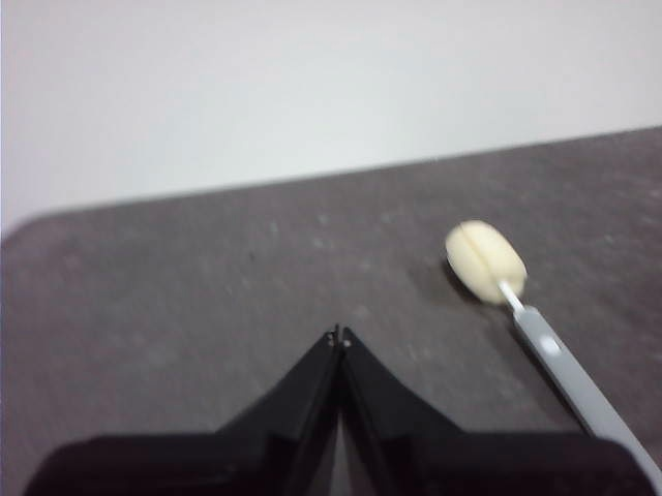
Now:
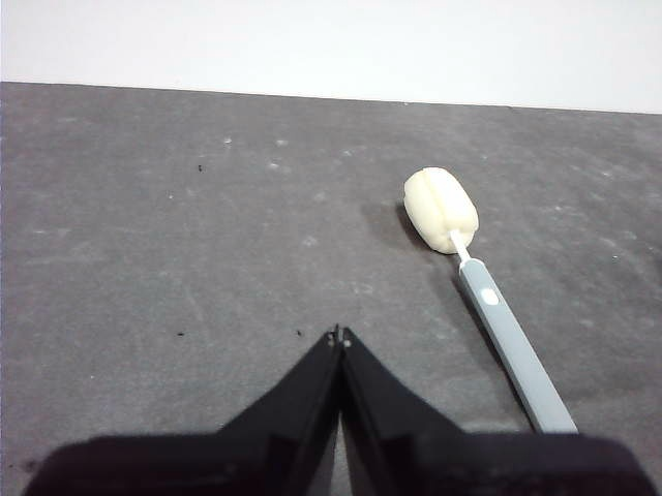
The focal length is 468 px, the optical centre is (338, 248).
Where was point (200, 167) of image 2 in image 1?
[252, 257]
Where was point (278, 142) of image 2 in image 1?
[320, 219]
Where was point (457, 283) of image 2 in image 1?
[516, 336]
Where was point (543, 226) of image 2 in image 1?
[596, 261]
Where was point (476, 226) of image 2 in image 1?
[524, 273]
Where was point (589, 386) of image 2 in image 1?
out of view
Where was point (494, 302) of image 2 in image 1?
[555, 350]
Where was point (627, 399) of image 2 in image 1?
out of view
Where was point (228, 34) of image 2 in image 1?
[262, 131]
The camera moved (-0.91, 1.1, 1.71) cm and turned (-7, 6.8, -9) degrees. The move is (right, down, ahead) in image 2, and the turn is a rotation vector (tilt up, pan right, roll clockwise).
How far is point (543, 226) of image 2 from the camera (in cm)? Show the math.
In image 1: (596, 261)
Lens distortion: small
With the camera's turn undone = (596, 261) rotated by (7, -6.8, 9) degrees = (527, 239)
Disparity in x = 527 − 543 = -16 px
Pixels from centre = 527 − 338 = 189 px
Depth = (focal length × move right − pixels from centre × move ahead) / disparity = (468 × (-0.91) − 189 × 1.71) / (-16) = (-425.88 − 323.19) / (-16) = -749.07 / (-16) = 46.8 cm
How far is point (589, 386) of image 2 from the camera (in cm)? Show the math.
In image 1: out of view, so can't triangulate
Depth ≈ 29.0 cm
